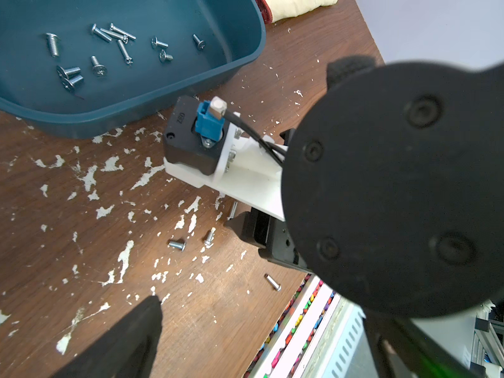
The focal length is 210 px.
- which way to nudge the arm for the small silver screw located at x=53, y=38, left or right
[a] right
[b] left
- b
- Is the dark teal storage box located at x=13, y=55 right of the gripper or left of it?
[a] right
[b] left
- b
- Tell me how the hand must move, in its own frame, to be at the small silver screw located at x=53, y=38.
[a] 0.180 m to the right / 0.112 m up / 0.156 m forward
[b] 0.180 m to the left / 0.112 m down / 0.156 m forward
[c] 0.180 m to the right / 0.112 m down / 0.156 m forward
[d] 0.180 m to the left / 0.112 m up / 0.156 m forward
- d
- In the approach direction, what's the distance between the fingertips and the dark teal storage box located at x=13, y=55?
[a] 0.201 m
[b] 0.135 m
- b
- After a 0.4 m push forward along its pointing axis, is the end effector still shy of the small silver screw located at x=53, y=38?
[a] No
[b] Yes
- a
